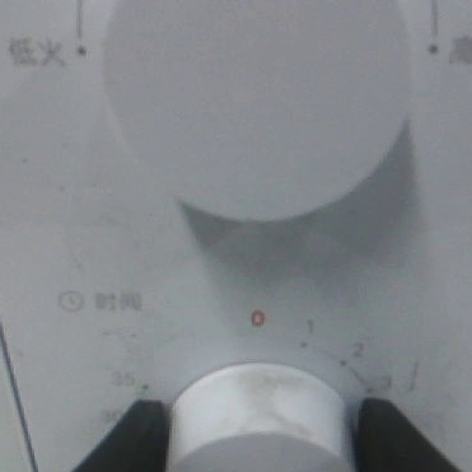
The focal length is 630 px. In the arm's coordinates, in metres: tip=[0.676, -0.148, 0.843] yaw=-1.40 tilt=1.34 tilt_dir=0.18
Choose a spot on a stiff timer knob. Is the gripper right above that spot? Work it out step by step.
Stiff timer knob: pixel (252, 465)
Where the gripper would land: (256, 445)
Offset right in the picture ≈ -0.001 m
Offset up in the picture ≈ -0.012 m
Picture right, in the arm's axes = (cos(yaw), sin(yaw)) = (cos(-1.40), sin(-1.40)) = (0.170, -0.985)
Picture up, in the arm's axes = (-sin(yaw), cos(yaw)) = (0.985, 0.170)
Move = offset right * picture right + offset up * picture up = -0.001 * (0.170, -0.985) + (-0.012) * (0.985, 0.170) = (-0.012, -0.001) m
Target = tip + move = (0.676, -0.148) + (-0.012, -0.001) = (0.664, -0.149) m
Distance to move = sqrt((-0.012)^2 + (-0.001)^2) = 0.012 m
Lined up (within 0.02 m)? 0.012 < 0.02, so yes
